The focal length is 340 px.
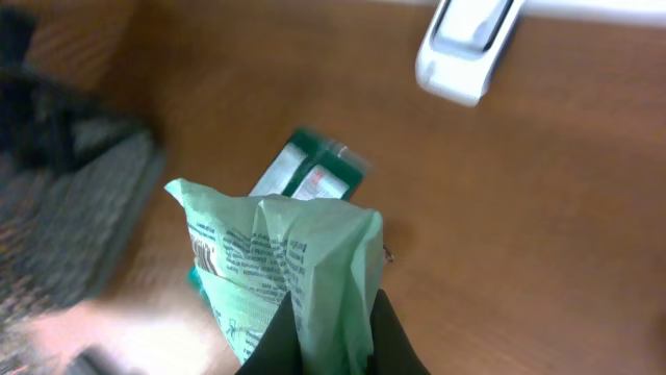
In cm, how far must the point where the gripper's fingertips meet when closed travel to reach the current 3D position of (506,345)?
34.9

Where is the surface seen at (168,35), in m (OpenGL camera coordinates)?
(-0.359, 0.333, -0.743)

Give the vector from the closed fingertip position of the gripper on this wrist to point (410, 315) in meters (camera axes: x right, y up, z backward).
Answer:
(0.096, -0.119, -0.307)

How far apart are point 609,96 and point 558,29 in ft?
0.351

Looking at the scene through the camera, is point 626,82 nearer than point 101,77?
Yes

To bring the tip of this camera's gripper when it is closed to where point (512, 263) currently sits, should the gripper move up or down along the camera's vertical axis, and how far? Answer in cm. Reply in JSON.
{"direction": "down", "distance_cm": 5.1}

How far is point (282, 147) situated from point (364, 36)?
0.218 meters

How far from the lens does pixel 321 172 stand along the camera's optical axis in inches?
19.20

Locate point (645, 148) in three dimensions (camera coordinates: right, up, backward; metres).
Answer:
(0.335, 0.040, -0.355)

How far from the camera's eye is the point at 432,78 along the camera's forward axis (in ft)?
1.468

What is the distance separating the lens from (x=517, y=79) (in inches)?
16.68

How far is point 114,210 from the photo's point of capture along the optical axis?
58.3 cm

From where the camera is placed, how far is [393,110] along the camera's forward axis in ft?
1.578

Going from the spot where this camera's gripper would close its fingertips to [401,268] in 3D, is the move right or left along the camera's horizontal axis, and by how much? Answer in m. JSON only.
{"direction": "right", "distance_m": 0.089}

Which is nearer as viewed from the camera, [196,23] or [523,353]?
[523,353]

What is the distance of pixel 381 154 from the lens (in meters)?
0.471

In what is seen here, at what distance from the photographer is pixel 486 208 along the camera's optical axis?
15.76 inches

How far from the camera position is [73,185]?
520 mm

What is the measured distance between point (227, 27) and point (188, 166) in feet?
0.953

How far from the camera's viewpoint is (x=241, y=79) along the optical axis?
0.617 m

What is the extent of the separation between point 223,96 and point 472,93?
43.0 centimetres

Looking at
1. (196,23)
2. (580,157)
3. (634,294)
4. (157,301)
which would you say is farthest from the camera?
(196,23)

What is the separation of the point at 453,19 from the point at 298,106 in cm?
25.9

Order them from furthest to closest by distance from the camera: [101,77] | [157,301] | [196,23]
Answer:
1. [101,77]
2. [196,23]
3. [157,301]

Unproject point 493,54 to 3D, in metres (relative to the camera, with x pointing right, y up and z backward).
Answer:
(0.184, 0.148, -0.377)

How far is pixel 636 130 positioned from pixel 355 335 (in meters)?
0.448

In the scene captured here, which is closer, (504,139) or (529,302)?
(529,302)
